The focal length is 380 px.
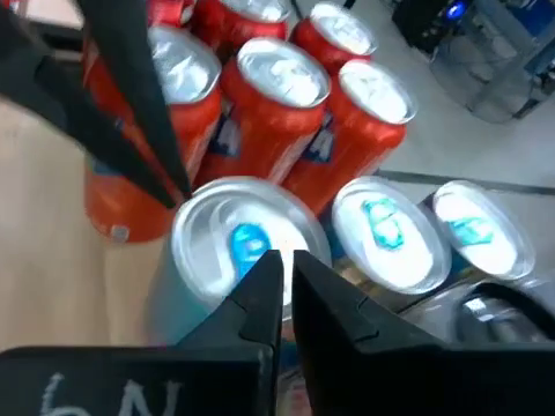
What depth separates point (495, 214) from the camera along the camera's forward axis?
0.621 feet

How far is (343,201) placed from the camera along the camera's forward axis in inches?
5.96

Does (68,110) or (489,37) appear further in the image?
(489,37)

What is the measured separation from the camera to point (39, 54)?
0.267 feet

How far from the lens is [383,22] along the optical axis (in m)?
3.175

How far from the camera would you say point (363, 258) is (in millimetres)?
137

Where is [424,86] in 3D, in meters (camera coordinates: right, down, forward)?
(1.069, -0.889, 2.781)

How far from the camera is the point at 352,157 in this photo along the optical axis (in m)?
0.241

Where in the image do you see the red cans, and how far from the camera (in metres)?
[282, 87], 0.200 metres

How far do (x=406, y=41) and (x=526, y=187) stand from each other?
4.916 ft

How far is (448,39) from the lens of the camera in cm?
309.1

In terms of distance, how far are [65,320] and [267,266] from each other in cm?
21.4

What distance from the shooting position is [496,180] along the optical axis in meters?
2.399

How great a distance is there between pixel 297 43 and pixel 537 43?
2951 millimetres

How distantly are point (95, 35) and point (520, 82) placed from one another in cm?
355.3

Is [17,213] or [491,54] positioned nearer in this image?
[17,213]

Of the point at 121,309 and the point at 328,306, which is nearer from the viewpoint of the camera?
the point at 328,306

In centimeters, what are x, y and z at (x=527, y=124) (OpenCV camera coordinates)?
(203.7, -68.4, 315.4)
